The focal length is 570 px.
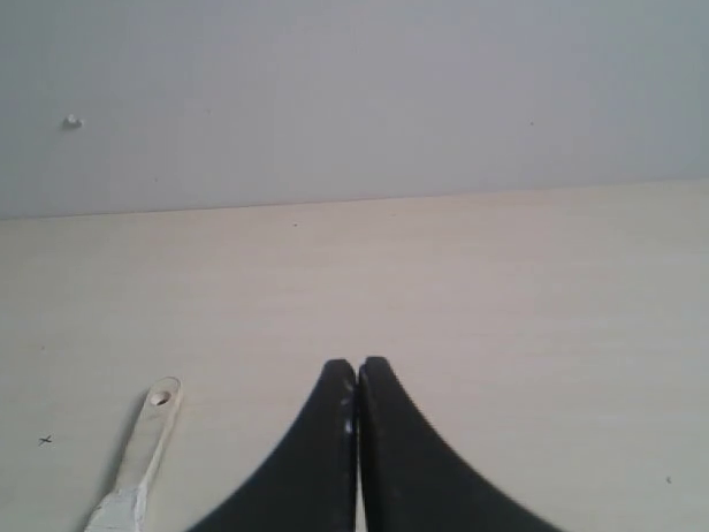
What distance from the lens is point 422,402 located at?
0.400m

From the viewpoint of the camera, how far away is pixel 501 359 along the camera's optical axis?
1.408 feet

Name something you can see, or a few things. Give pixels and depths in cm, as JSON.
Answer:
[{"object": "paint brush", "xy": [143, 449], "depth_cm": 38.5}]

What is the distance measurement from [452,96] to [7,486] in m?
0.524

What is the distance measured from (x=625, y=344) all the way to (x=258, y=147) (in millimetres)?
443

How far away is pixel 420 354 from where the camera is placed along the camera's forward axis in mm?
444

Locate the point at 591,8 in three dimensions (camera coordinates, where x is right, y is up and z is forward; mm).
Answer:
(232, 252, 554)

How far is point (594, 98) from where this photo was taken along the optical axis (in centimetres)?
60.4

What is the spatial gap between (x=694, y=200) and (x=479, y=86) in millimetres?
262

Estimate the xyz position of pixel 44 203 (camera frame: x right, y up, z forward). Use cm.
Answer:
(-40.8, 8.3, 74.5)

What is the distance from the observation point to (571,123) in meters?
0.622

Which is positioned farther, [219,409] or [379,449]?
[219,409]

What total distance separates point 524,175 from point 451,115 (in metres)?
0.114

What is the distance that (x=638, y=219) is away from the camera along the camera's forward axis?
0.595 metres

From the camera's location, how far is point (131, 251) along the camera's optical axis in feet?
2.084

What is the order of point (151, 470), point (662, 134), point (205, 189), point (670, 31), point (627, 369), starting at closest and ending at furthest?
point (151, 470) < point (627, 369) < point (670, 31) < point (662, 134) < point (205, 189)

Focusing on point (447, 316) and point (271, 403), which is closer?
point (271, 403)

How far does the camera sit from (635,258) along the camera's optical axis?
0.531 meters
